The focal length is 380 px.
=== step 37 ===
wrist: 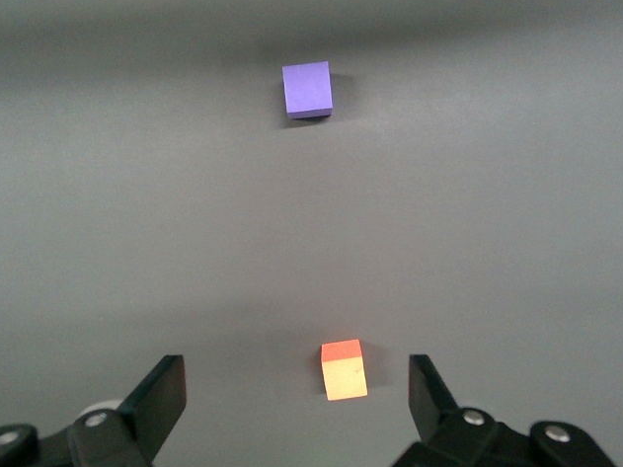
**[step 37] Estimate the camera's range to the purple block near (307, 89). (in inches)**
about 20.2 in

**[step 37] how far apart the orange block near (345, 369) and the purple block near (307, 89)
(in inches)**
about 16.0 in

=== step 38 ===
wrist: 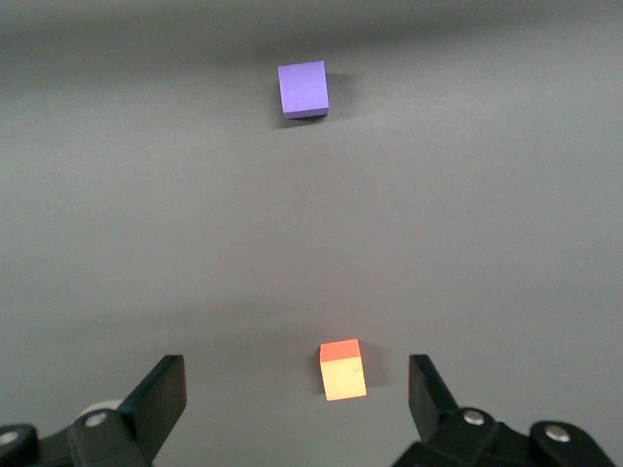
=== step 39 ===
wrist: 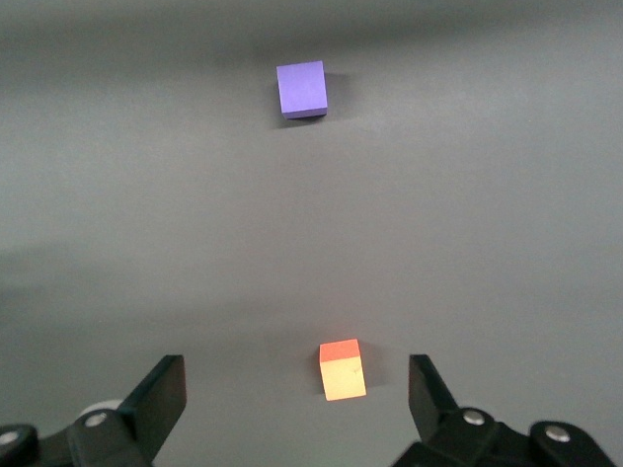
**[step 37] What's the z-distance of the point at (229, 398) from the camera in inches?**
about 25.3 in

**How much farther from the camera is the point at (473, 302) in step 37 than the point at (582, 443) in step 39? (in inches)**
20.3 in

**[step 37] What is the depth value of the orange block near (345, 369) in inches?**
about 22.5 in

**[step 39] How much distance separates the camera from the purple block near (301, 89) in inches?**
about 20.2 in

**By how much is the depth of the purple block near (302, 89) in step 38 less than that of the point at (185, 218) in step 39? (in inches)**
3.3 in

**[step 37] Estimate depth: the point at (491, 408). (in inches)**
about 24.8 in

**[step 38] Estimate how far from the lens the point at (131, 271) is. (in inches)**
about 24.1 in

